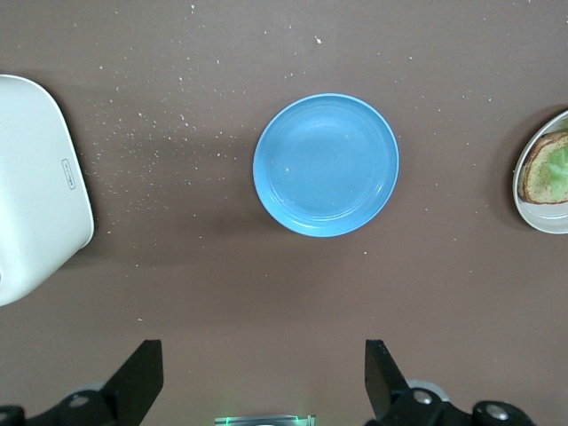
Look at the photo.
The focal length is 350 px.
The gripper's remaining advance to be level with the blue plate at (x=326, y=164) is 32.8 cm.
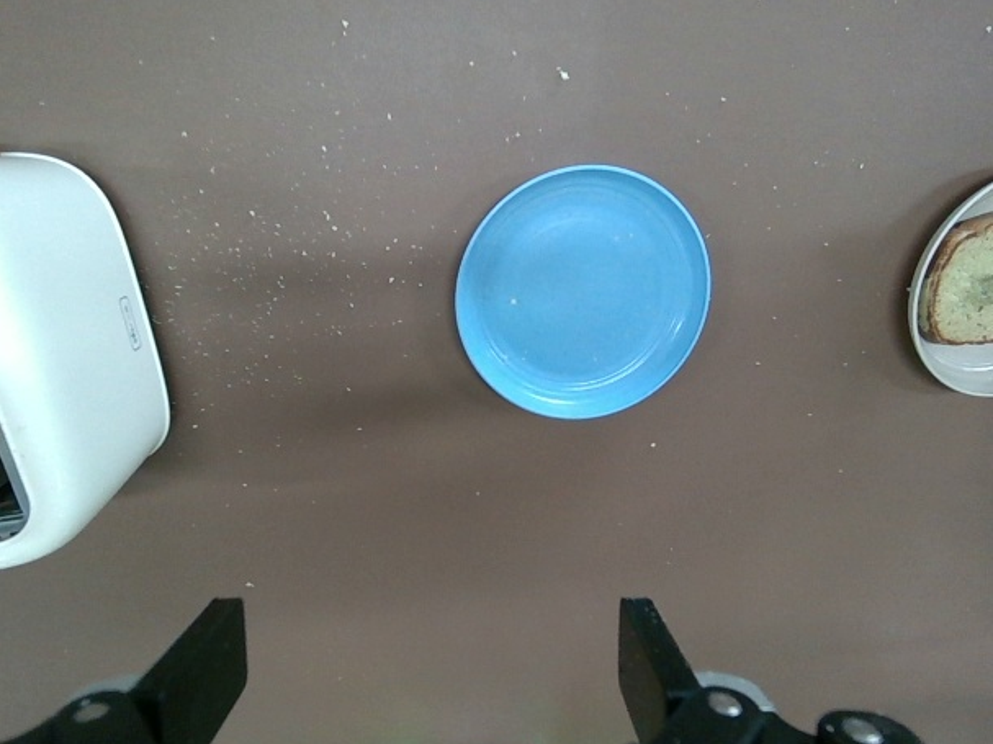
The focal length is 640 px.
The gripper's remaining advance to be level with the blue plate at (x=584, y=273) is 34.4 cm.
